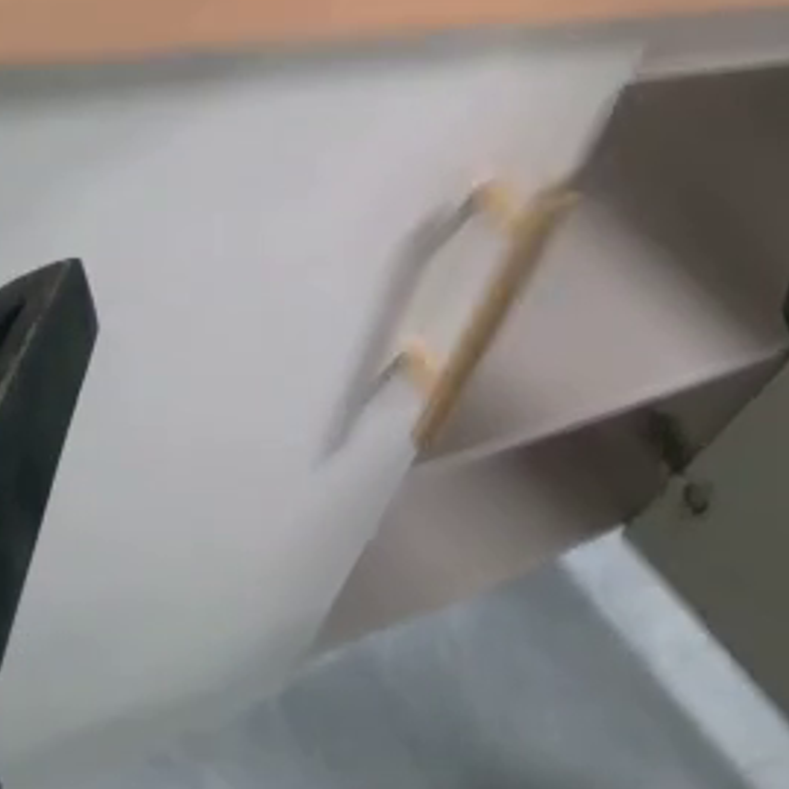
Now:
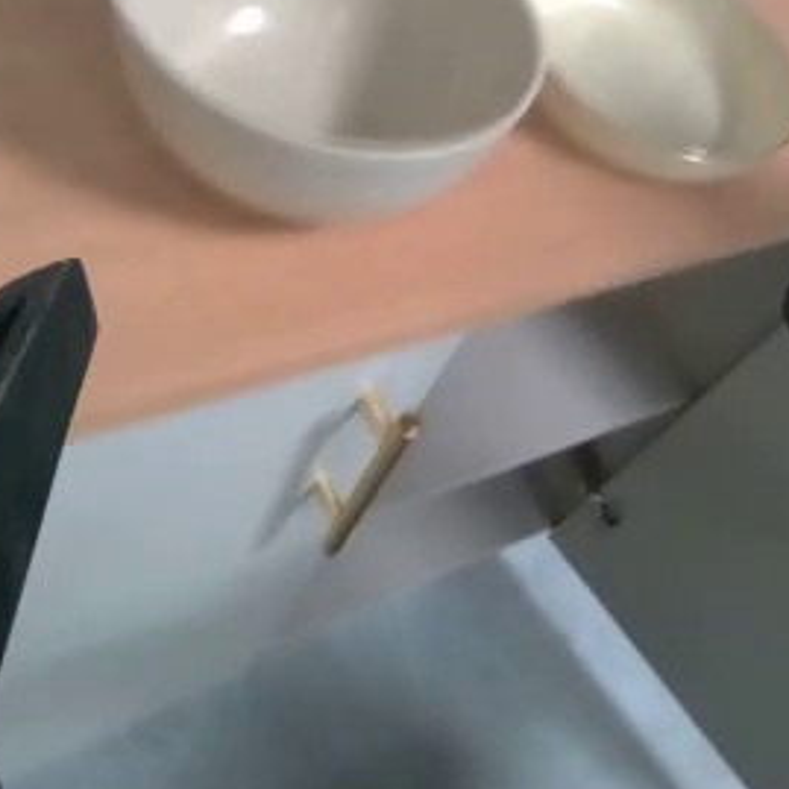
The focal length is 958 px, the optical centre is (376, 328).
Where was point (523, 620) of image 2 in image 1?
[594, 638]
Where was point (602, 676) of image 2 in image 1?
[687, 701]
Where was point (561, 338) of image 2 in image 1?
[639, 286]
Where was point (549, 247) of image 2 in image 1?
out of view
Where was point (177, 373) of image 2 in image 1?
out of view
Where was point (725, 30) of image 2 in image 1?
out of view
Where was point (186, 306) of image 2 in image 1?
out of view
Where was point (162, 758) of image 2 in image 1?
out of view
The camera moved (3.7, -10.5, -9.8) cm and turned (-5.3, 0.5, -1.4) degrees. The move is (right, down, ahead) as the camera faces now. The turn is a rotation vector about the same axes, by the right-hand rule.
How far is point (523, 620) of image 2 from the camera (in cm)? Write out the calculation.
Match in image 1: (594, 638)
Lens distortion: small
Corrected for the turn = (594, 638) rotated by (5.3, -0.5, 1.4) degrees = (573, 547)
Parallax in y = 547 - 620 = -73 px
Pixels from centre = 547 - 328 = 219 px
Depth = (focal length * move down - pixels from centre * move ahead) / parallax = (958 * (-10.5) - 219 * (-9.8)) / (-73) = (-10059 - (-2146.2)) / (-73) = -7912.8 / (-73) = 108.4 cm
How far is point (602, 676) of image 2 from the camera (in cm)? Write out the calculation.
Match in image 1: (687, 701)
Lens distortion: small
Corrected for the turn = (687, 701) rotated by (5.3, -0.5, 1.4) degrees = (660, 608)
Parallax in y = 608 - 676 = -68 px
Pixels from centre = 608 - 328 = 280 px
Depth = (focal length * move down - pixels from centre * move ahead) / parallax = (958 * (-10.5) - 280 * (-9.8)) / (-68) = (-10059 - (-2744)) / (-68) = -7315 / (-68) = 107.6 cm
